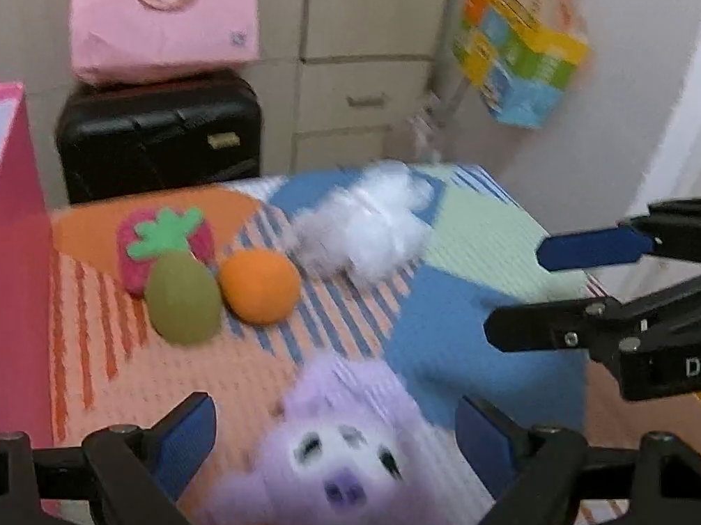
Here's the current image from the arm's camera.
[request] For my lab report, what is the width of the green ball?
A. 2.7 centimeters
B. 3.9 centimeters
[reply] B. 3.9 centimeters
